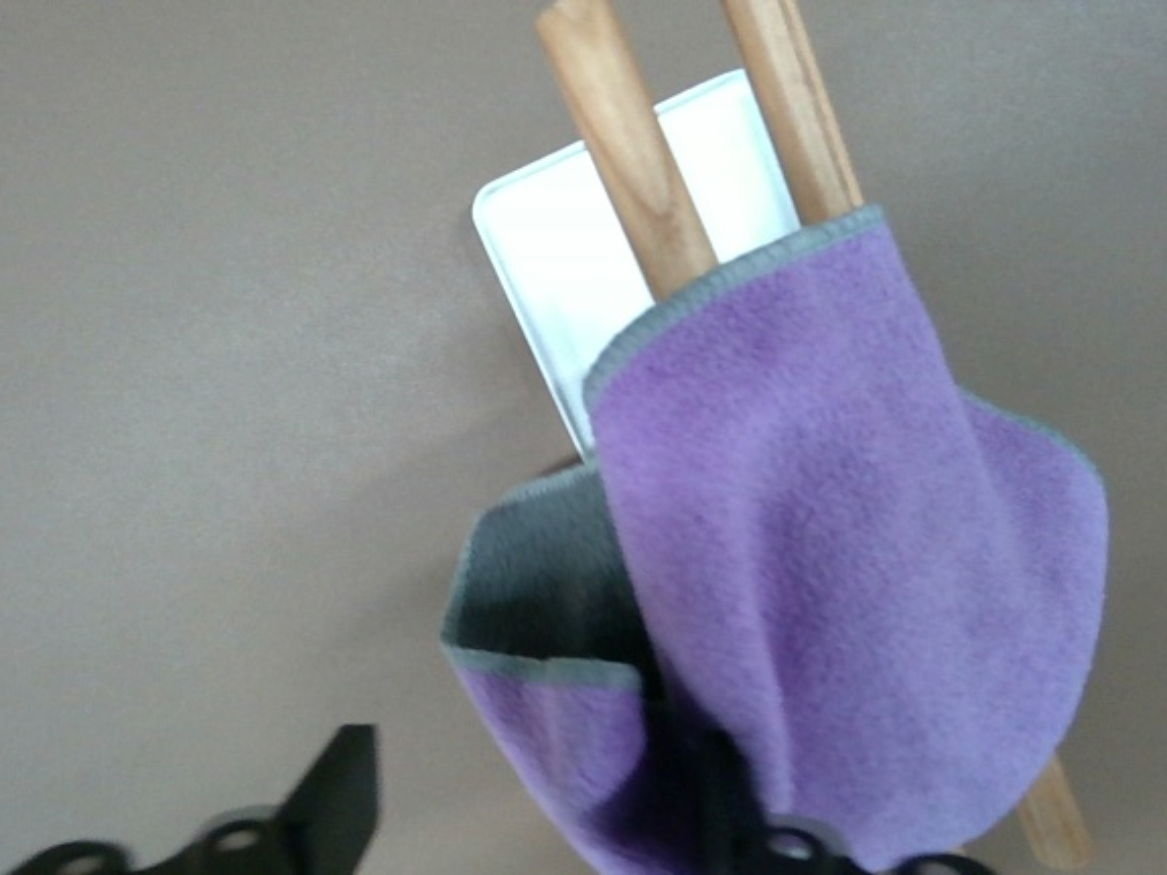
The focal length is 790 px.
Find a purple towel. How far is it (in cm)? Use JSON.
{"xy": [820, 557], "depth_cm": 14.6}
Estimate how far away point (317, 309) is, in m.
0.274
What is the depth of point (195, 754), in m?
0.306
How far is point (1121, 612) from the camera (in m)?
0.306
